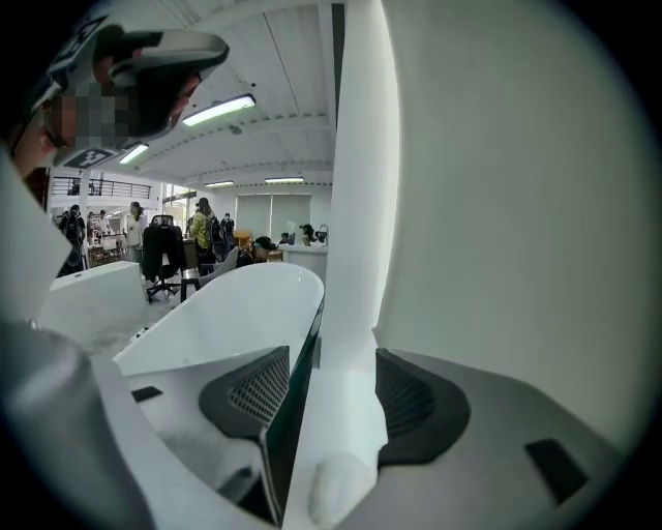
1. In this image, which is closer: point (296,297) or point (426,364)?
point (426,364)
2. I need the actual distance from point (345,370) to point (243,187), not the on-screen one. Write numbers in words.
seven hundred twenty-six centimetres
3. Where along the depth axis is the white bathtub at (223,310), counting from the camera? Write numbers in words.
eighty-one centimetres
4. Give the pixel coordinates of a white ledge.
(347,414)
